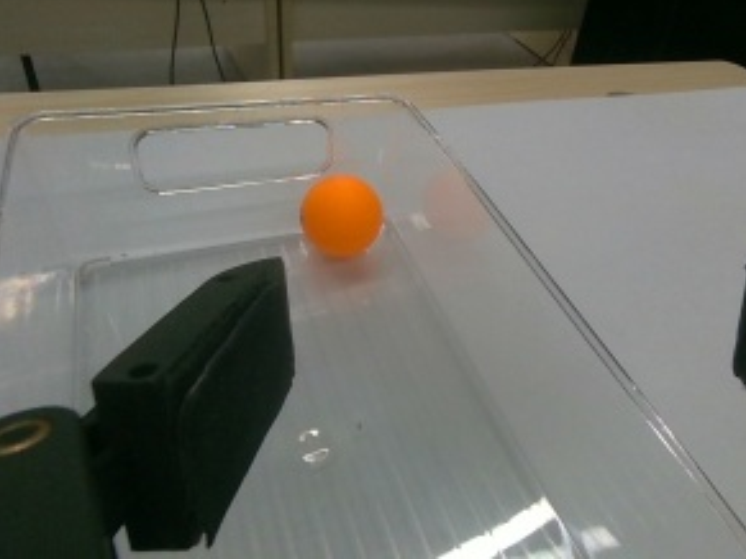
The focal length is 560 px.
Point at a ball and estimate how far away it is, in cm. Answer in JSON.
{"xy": [342, 216], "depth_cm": 26.2}
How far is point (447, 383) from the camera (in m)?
0.243
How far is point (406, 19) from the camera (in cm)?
154.4
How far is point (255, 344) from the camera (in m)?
0.081
